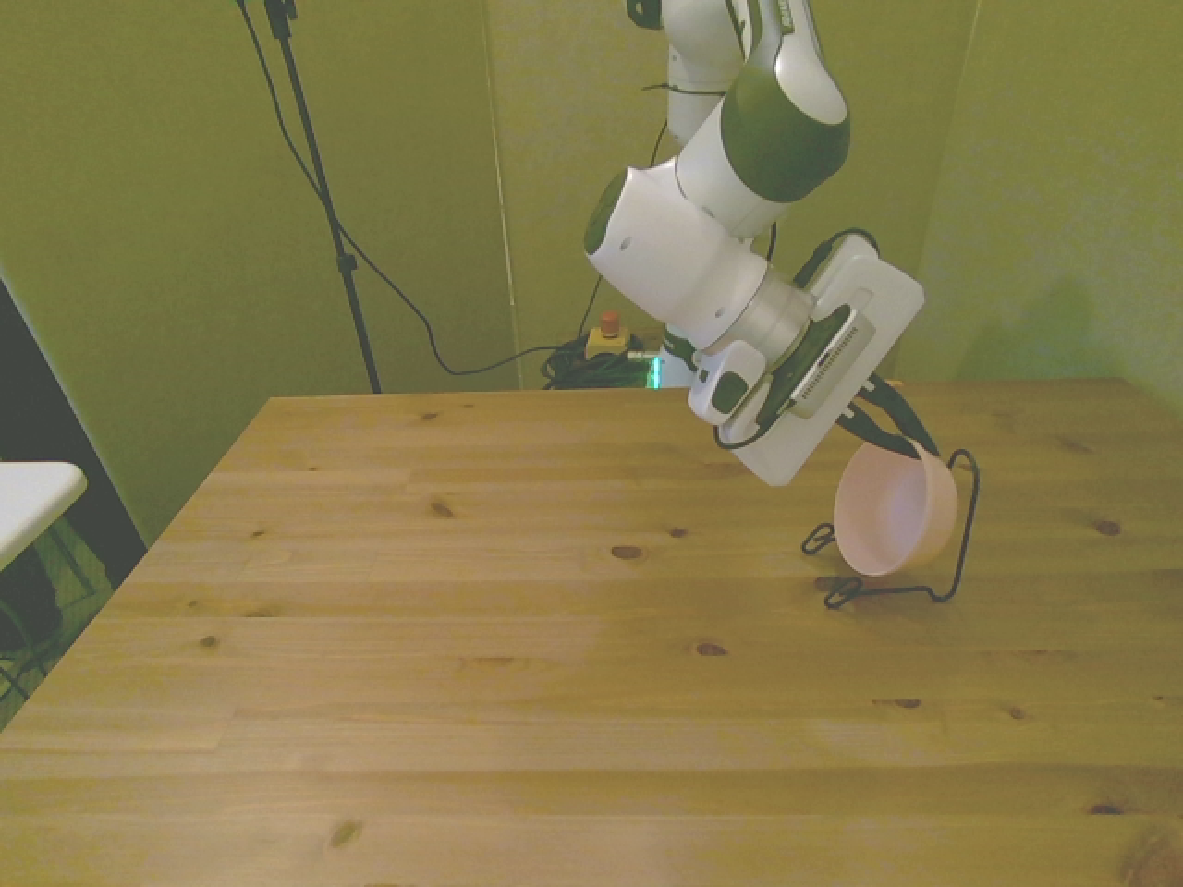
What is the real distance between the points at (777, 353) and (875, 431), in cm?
11.9
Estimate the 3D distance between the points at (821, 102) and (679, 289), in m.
0.155
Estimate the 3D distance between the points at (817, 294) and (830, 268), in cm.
2.6
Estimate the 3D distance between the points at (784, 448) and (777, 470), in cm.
1.9
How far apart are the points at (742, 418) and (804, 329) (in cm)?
8.3
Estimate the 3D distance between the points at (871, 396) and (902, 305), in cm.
7.4
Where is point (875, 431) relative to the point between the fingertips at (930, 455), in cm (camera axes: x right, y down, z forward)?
-5.4, -2.0, -1.9
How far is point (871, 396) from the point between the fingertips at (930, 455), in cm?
8.1
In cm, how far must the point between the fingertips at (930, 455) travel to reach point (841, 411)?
9.7
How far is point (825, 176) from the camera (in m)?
0.521
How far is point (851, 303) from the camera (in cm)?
57.2
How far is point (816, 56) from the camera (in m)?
0.540
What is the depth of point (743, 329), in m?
0.544
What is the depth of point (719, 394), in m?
0.563
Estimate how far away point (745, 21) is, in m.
0.563
